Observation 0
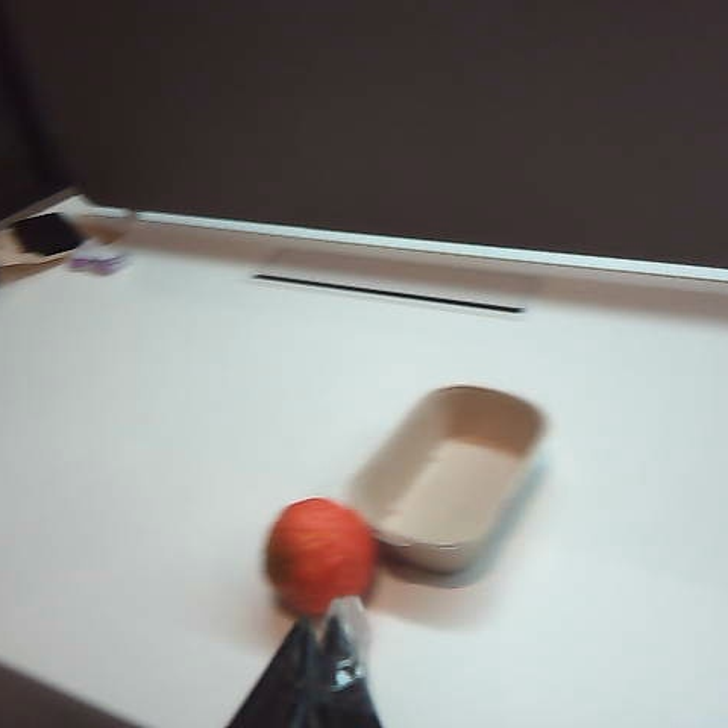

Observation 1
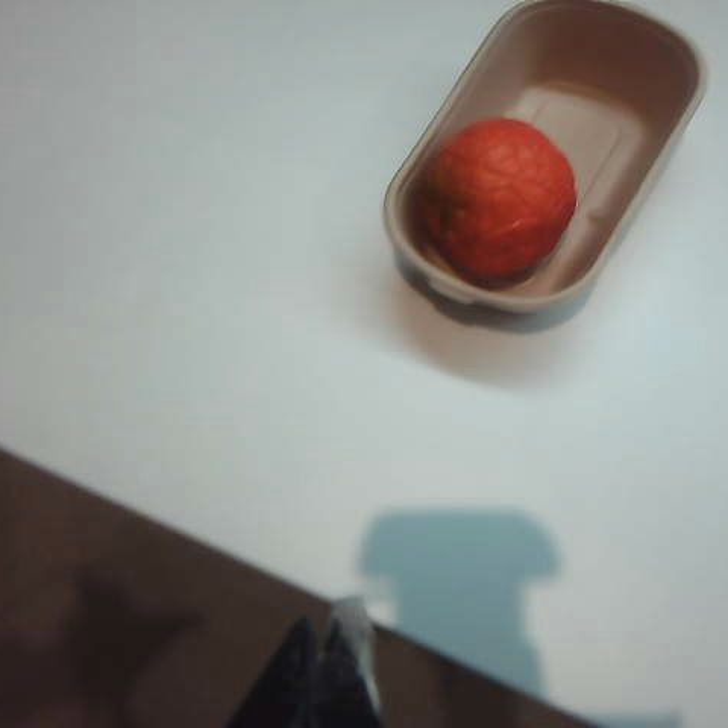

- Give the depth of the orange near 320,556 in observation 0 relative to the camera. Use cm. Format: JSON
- {"result_cm": 44.0}
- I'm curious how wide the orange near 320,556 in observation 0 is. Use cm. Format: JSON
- {"result_cm": 7.4}
